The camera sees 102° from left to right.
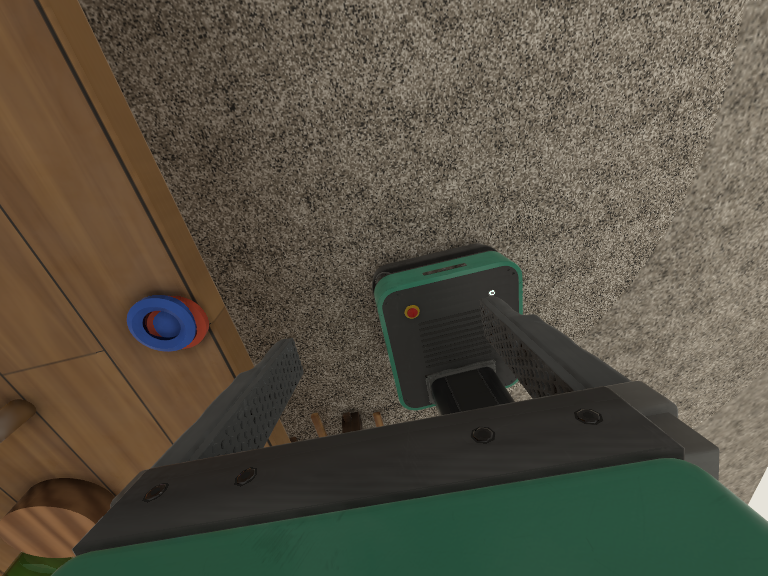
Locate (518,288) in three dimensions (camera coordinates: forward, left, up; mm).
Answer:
(980, -426, -2)

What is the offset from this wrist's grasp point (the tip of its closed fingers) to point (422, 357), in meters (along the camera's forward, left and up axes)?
(0.860, -0.127, -0.205)

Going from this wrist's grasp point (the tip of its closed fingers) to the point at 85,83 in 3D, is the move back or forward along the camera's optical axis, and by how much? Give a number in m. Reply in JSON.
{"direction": "forward", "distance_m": 0.082}

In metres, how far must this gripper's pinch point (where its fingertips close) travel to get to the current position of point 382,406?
1.371

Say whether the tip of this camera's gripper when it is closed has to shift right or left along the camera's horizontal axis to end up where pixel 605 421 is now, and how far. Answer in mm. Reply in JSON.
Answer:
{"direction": "right", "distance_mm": 39}

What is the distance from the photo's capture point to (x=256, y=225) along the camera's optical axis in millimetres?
1046

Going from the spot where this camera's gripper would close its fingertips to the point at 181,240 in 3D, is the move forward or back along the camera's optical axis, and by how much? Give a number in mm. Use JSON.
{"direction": "forward", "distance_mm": 164}

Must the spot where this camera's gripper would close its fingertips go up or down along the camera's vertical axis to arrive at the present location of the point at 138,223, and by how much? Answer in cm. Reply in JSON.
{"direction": "up", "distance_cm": 9.4}

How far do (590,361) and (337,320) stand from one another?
1170mm

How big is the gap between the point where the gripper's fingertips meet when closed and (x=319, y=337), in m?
1.117

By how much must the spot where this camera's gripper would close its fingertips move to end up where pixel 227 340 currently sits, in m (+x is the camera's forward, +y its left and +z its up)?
(0.213, 0.203, -0.038)

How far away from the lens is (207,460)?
2.90 inches

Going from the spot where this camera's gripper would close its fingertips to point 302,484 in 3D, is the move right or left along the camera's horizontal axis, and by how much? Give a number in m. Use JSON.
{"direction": "left", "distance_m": 0.019}

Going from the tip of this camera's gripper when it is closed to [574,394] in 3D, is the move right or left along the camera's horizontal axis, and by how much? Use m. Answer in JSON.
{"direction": "right", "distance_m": 0.039}

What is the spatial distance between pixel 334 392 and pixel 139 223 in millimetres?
1194

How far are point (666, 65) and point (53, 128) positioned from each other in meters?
1.524

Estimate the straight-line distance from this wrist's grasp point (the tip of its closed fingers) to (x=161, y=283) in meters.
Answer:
0.293

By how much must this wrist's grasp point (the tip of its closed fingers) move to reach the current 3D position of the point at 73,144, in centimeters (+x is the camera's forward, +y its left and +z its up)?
(9.4, 28.1, 15.8)

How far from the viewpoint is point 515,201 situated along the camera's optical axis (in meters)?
1.125

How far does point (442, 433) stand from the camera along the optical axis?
0.065m
